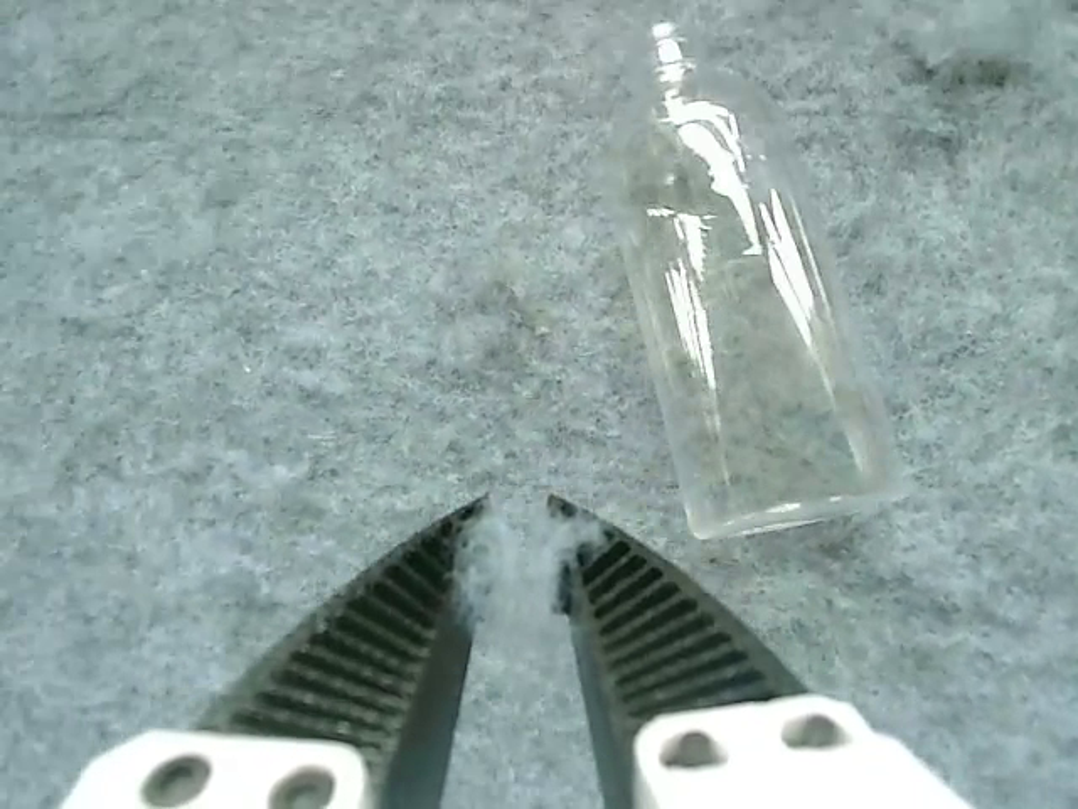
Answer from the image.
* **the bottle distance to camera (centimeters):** 17.7
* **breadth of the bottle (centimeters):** 4.8
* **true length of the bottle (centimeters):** 12.7
